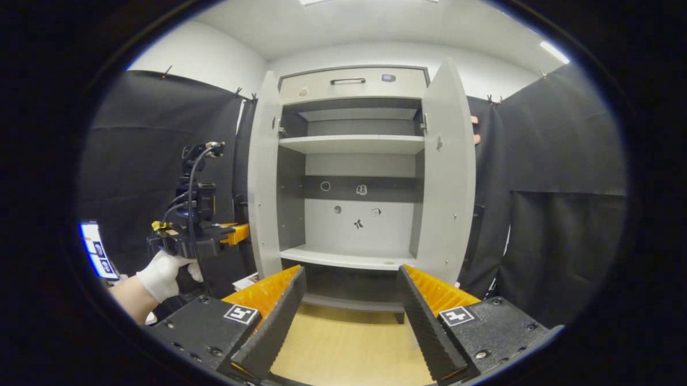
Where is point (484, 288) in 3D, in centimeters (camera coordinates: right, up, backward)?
(113.6, -87.3, -96.7)

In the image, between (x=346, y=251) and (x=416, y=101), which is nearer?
(x=416, y=101)

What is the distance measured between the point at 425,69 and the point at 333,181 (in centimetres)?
60.8

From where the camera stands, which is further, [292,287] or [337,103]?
[337,103]

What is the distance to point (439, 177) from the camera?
319mm

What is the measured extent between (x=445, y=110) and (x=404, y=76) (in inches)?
11.00

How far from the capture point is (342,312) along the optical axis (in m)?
0.541

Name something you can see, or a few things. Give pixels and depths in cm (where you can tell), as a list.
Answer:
- shelves (359, 143): 52.5 cm
- wooden floor (350, 350)
- shoe cabinet (350, 176): 76.7 cm

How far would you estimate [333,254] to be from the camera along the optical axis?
2.008ft

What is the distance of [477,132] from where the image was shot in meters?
1.002

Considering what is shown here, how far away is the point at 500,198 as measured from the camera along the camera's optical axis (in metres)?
0.959

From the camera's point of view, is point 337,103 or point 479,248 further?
point 479,248

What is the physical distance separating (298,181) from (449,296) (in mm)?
689

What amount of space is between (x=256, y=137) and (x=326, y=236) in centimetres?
57.3

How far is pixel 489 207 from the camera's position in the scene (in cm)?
98.1

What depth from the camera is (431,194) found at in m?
0.372

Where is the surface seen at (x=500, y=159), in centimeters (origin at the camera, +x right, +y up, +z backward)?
(113.2, 28.9, -95.5)

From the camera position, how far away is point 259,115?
35.9 centimetres
